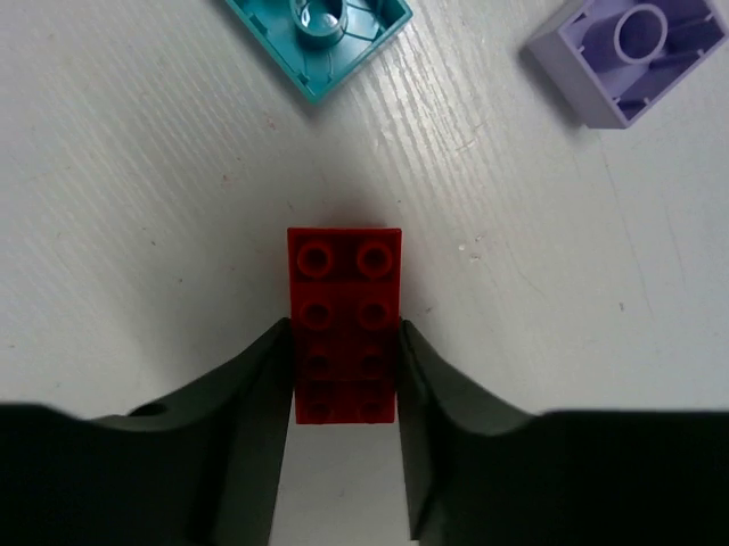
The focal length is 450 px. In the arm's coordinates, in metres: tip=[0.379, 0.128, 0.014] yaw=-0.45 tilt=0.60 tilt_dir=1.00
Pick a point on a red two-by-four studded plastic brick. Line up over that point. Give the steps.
Red two-by-four studded plastic brick: pixel (344, 274)
Spot straight below the gripper: (346, 329)
Gap right in the image: about -0.001 m
Gap up in the image: about 0.024 m
Image right, in the arm's axes = (cos(yaw), sin(yaw)) = (cos(-0.45), sin(-0.45)) = (0.900, -0.435)
Image up, in the arm's axes = (-sin(yaw), cos(yaw)) = (0.435, 0.900)
Move = gap right * image right + gap up * image up = -0.001 * (0.900, -0.435) + 0.024 * (0.435, 0.900) = (0.010, 0.022) m
New position = tip + move = (0.379, 0.128) + (0.010, 0.022) = (0.389, 0.150) m
Distance to move = sqrt(0.010^2 + 0.022^2) = 0.024 m
Already lined up (within 0.02 m)? 0.024 >= 0.02, so no
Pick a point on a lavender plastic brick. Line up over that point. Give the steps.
Lavender plastic brick: pixel (627, 51)
Spot straight below the gripper: (346, 329)
Gap right in the image: about 0.073 m
Gap up in the image: about 0.084 m
Image right, in the arm's axes = (cos(yaw), sin(yaw)) = (cos(-0.45), sin(-0.45)) = (0.900, -0.435)
Image up, in the arm's axes = (-sin(yaw), cos(yaw)) = (0.435, 0.900)
Move = gap right * image right + gap up * image up = 0.073 * (0.900, -0.435) + 0.084 * (0.435, 0.900) = (0.102, 0.044) m
New position = tip + move = (0.379, 0.128) + (0.102, 0.044) = (0.481, 0.172) m
Distance to move = sqrt(0.102^2 + 0.044^2) = 0.111 m
Already lined up (within 0.02 m)? 0.111 >= 0.02, so no
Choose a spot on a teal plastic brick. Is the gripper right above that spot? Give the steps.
Teal plastic brick: pixel (320, 27)
Spot straight below the gripper: (346, 329)
Gap right in the image: about -0.007 m
Gap up in the image: about 0.088 m
Image right, in the arm's axes = (cos(yaw), sin(yaw)) = (cos(-0.45), sin(-0.45)) = (0.900, -0.435)
Image up, in the arm's axes = (-sin(yaw), cos(yaw)) = (0.435, 0.900)
Move = gap right * image right + gap up * image up = -0.007 * (0.900, -0.435) + 0.088 * (0.435, 0.900) = (0.032, 0.082) m
New position = tip + move = (0.379, 0.128) + (0.032, 0.082) = (0.411, 0.210) m
Distance to move = sqrt(0.032^2 + 0.082^2) = 0.088 m
Lined up (within 0.02 m)? 0.088 >= 0.02, so no
